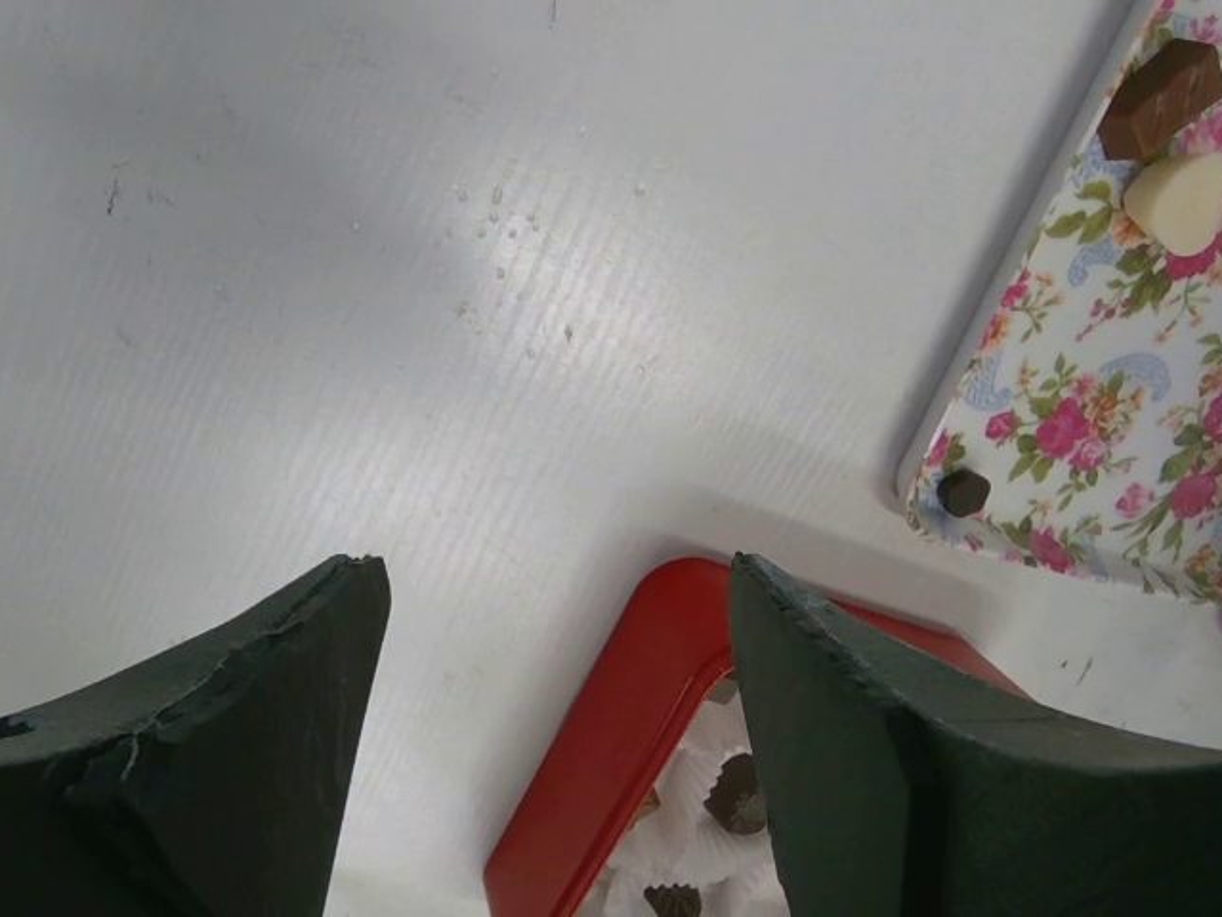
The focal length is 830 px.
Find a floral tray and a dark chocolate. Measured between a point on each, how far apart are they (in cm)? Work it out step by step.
Floral tray: at (1152, 392), depth ≈ 33.2 cm
Dark chocolate: at (1175, 86), depth ≈ 26.4 cm
Gap across the image ≈ 10.1 cm
Depth gap = 33.2 - 26.4 = 6.8 cm
Straight-line distance = √(gap across the image² + depth gap²) = √(10.1² + 6.8²) = 12.2 cm
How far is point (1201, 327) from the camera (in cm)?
32.4
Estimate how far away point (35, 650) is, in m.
0.265
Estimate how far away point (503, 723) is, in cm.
32.5
